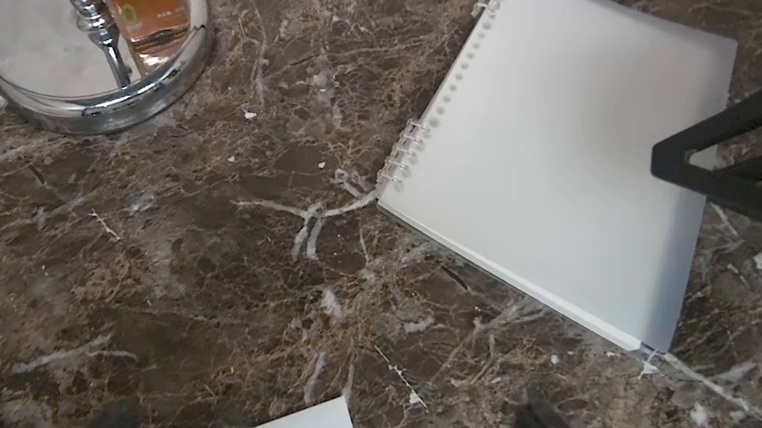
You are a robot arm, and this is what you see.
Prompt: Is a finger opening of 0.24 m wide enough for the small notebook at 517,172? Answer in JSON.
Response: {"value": true}

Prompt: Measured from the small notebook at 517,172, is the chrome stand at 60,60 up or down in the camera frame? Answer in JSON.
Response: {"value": "up"}

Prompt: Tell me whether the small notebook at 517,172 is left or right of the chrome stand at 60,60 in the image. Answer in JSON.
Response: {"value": "right"}

